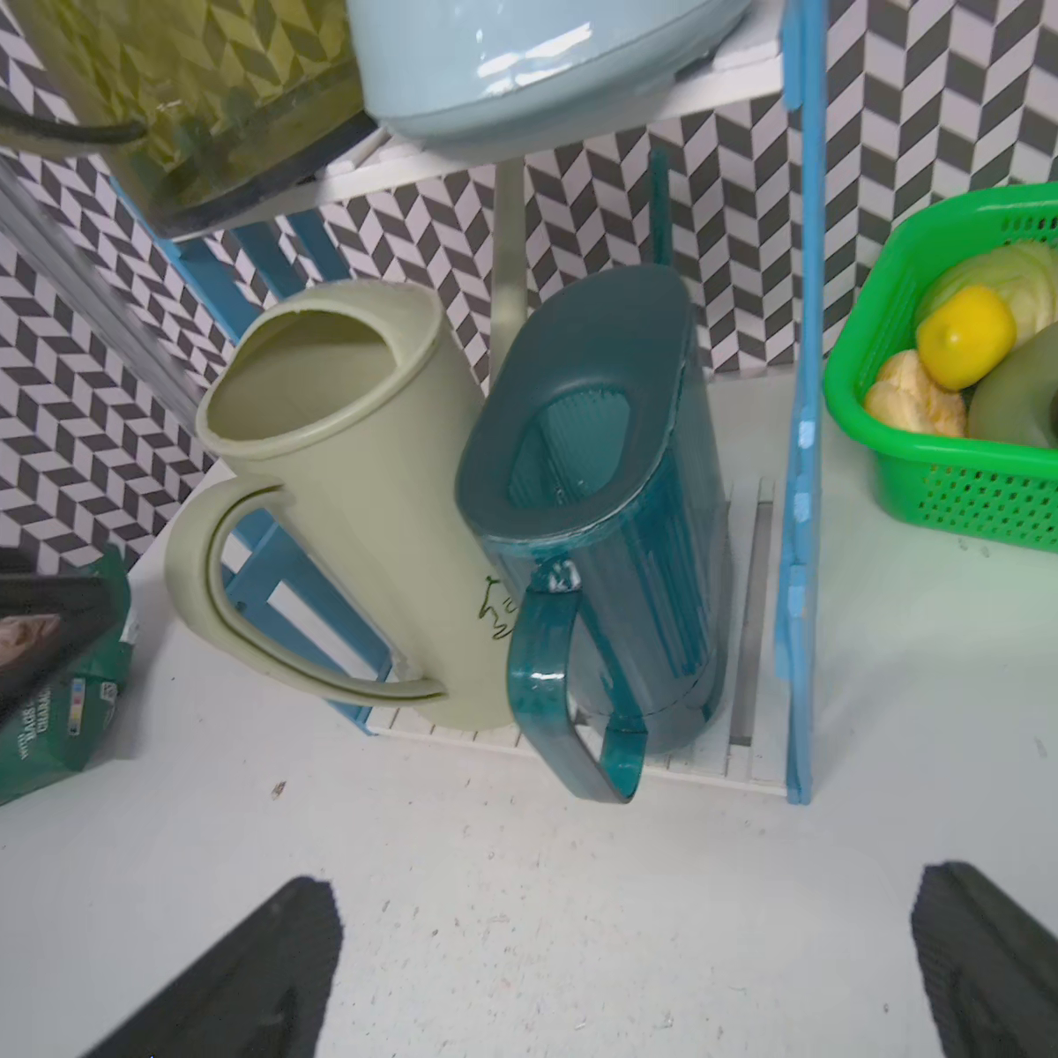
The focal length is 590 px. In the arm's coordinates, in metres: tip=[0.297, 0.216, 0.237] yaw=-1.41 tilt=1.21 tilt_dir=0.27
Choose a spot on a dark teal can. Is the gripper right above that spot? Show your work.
Dark teal can: pixel (664, 586)
Spot straight below the gripper: (727, 1033)
Error right in the image ≈ 0.007 m, after correcting for the viewing angle (in raw pixels, the point is left of the landing spot)
Error up in the image ≈ 0.125 m
Image right, in the arm's axes = (cos(yaw), sin(yaw)) = (cos(-1.41), sin(-1.41)) = (0.160, -0.987)
Image up, in the arm's axes = (-sin(yaw), cos(yaw)) = (0.987, 0.160)
Move = error right * image right + error up * image up = 0.007 * (0.160, -0.987) + 0.125 * (0.987, 0.160) = (0.124, 0.013) m
New position = tip + move = (0.297, 0.216) + (0.124, 0.013) = (0.421, 0.229) m
Distance to move = sqrt(0.124^2 + 0.013^2) = 0.125 m
Lined up (within 0.02 m)? 0.125 >= 0.02, so no
